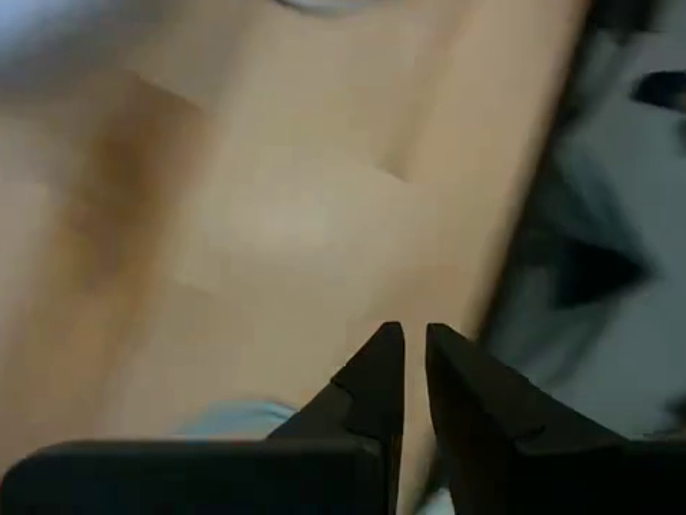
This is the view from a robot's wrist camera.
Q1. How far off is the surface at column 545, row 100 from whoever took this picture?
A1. 0.250 m

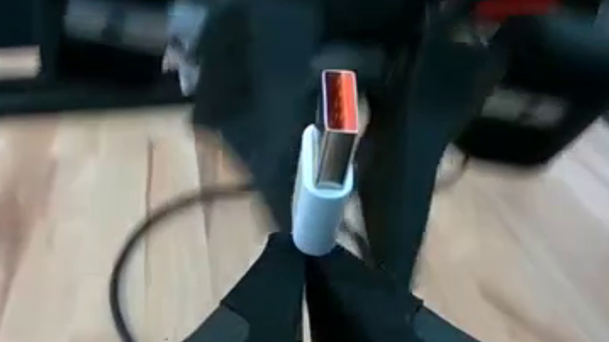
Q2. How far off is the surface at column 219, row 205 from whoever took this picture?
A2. 0.459 m

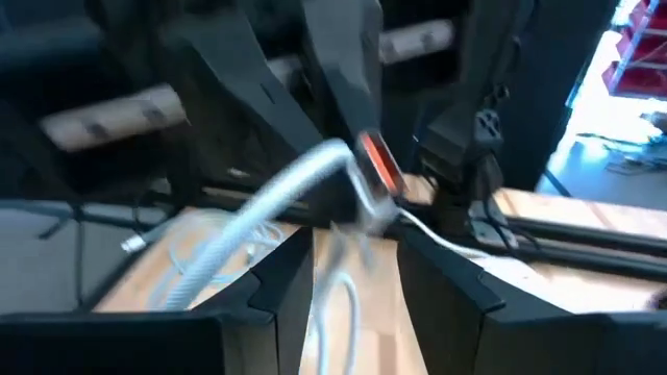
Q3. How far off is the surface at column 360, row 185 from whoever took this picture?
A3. 0.083 m

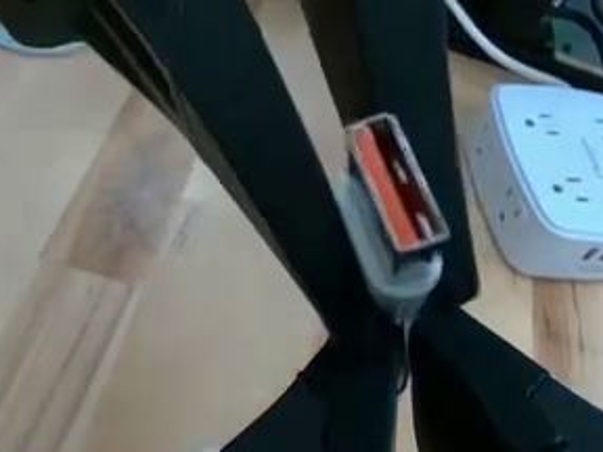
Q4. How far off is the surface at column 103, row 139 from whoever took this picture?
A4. 0.344 m

